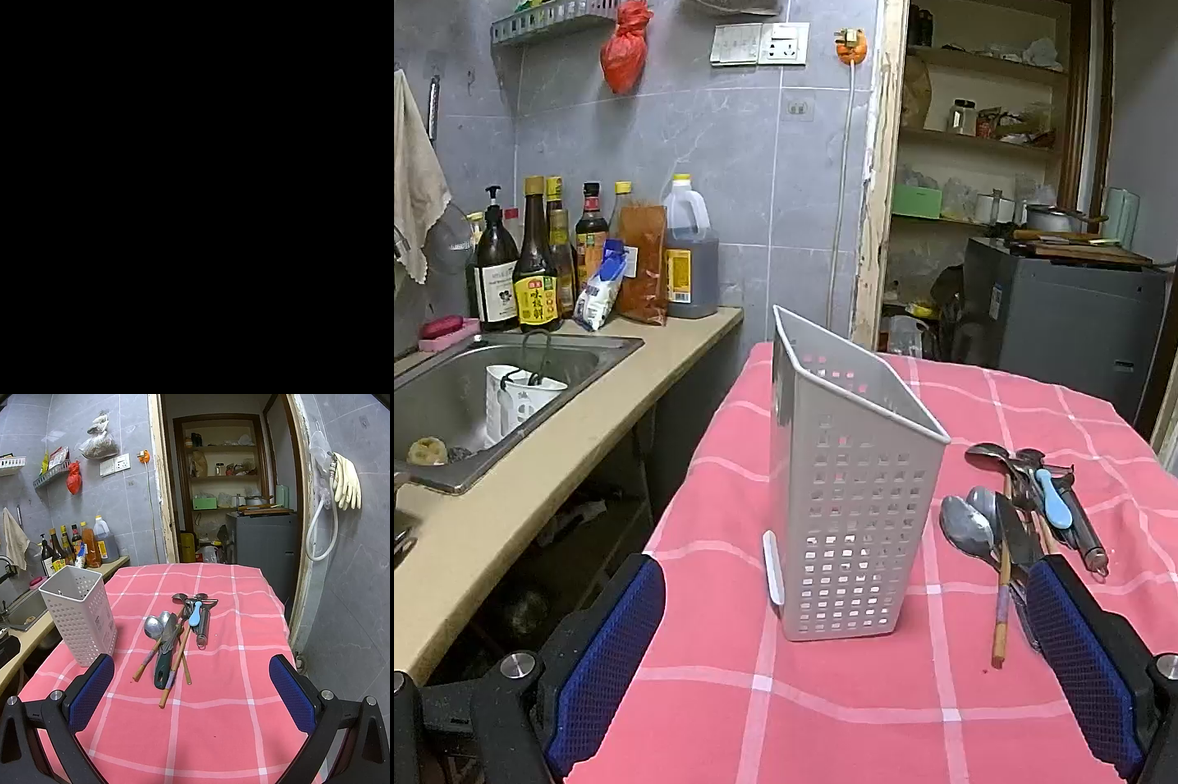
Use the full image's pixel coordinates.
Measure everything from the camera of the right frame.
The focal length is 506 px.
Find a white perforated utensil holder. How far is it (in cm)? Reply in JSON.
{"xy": [851, 518], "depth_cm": 23.8}
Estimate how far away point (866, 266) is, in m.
0.863
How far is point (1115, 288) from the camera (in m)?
1.184
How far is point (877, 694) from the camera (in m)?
0.246
